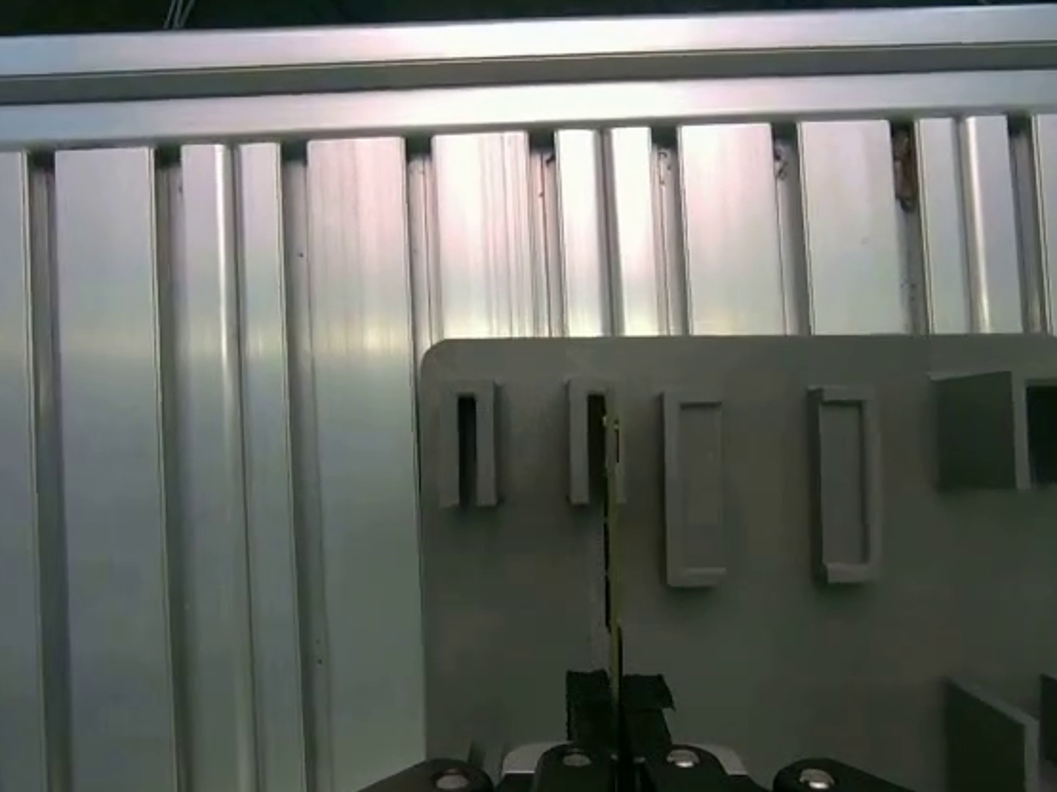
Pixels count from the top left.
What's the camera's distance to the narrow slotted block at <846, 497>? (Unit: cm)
It's about 22.5 centimeters away.
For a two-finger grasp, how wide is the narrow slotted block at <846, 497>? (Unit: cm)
1.9 centimeters, roughly.
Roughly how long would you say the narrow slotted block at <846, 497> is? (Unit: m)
About 0.058 meters, I think.
